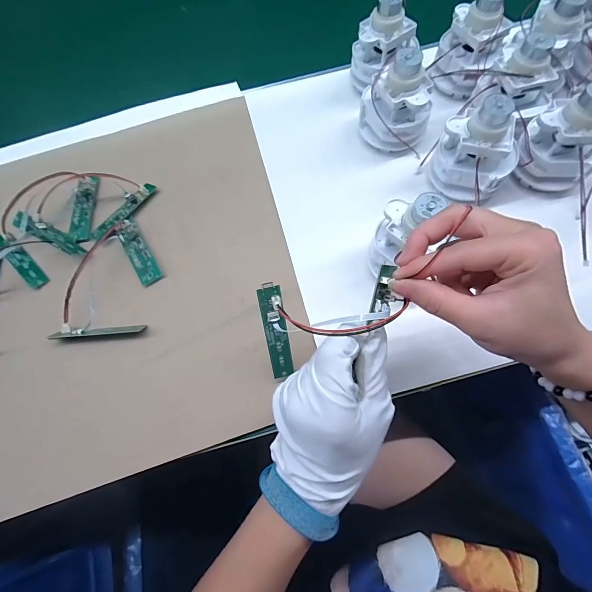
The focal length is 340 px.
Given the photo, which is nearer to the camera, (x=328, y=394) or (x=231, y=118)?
(x=328, y=394)

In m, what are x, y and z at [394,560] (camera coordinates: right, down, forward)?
(0.090, 0.244, 0.312)

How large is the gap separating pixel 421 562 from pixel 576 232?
1.242 feet

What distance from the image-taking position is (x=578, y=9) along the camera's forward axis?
1.035 ft

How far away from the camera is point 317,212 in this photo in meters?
0.355

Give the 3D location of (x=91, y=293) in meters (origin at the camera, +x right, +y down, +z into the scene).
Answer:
(-0.187, -0.003, 0.310)

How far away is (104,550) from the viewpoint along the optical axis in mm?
400

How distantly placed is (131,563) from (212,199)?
1.402 ft

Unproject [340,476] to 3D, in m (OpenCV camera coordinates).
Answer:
(0.026, 0.108, 0.202)

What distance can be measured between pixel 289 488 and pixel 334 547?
18.3cm

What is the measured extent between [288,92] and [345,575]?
51.4 centimetres

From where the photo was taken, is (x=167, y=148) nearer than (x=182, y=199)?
No

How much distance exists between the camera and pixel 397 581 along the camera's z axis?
0.303m

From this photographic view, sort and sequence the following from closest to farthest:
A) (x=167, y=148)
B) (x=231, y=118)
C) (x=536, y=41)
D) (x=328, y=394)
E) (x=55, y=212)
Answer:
(x=328, y=394) < (x=536, y=41) < (x=55, y=212) < (x=167, y=148) < (x=231, y=118)

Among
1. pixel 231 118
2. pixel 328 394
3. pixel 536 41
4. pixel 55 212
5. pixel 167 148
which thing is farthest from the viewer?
pixel 231 118

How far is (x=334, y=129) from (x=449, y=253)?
0.262 metres

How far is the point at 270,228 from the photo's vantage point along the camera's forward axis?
342mm

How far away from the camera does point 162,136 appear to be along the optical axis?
18.28 inches

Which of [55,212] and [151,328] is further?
[55,212]

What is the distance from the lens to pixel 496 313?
6.95 inches

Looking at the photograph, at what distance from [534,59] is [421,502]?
1.470 ft

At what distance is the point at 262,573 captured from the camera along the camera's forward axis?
0.734 ft

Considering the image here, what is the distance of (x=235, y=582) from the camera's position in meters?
0.228
